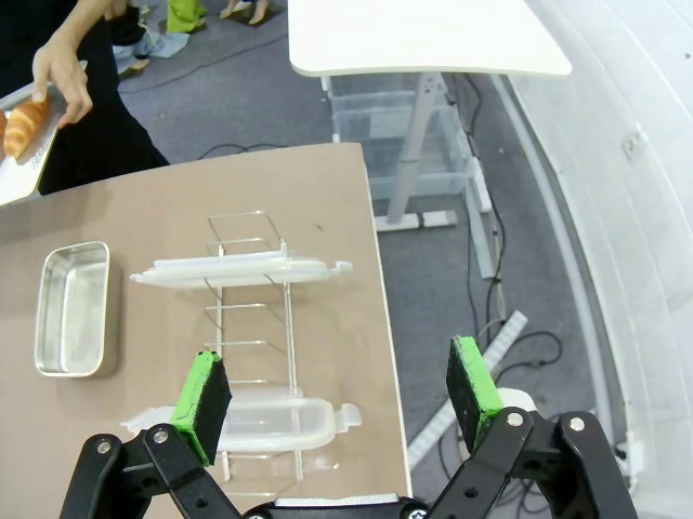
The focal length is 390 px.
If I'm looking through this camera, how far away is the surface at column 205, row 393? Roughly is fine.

0.11 m, roughly.

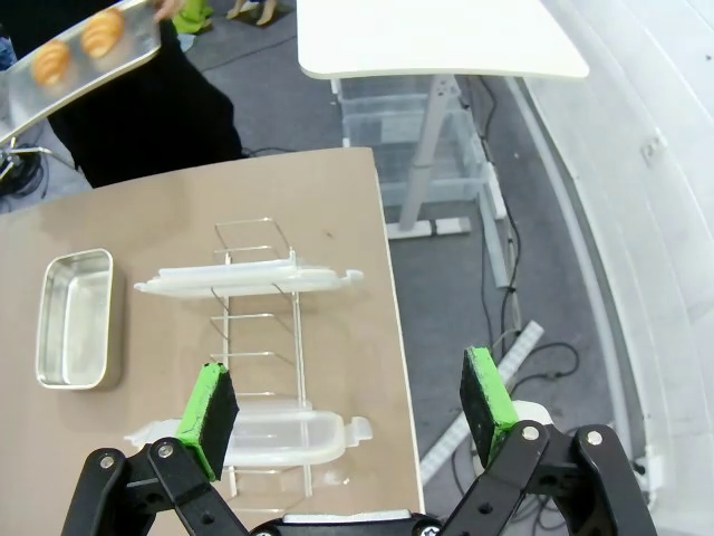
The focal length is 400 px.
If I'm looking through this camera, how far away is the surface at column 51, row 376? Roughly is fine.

0.43 m, roughly.

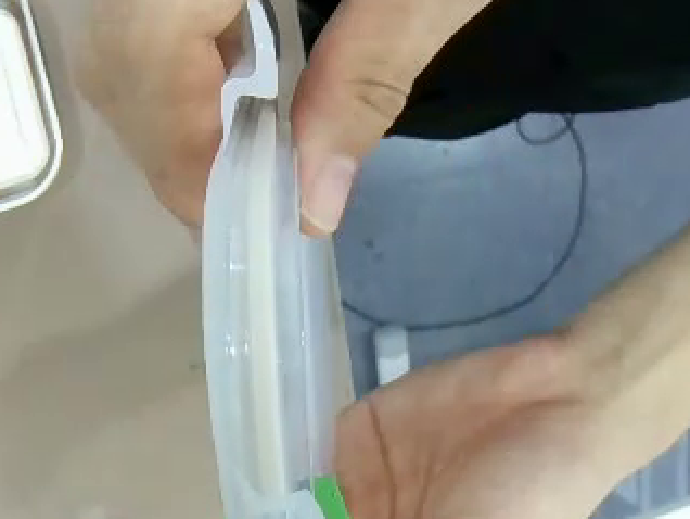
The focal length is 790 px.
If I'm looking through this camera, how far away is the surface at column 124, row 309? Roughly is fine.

0.45 m, roughly.

